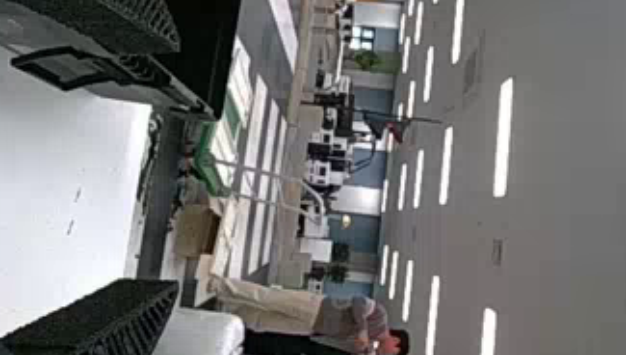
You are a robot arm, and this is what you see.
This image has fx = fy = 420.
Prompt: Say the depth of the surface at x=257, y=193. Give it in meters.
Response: 5.263

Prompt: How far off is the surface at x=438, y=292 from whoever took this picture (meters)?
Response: 6.493

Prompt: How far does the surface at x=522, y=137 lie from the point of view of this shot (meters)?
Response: 4.007

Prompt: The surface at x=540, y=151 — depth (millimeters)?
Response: 3599

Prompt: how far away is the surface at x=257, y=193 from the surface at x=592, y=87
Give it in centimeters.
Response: 369.8

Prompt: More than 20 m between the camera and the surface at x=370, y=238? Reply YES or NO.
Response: NO.

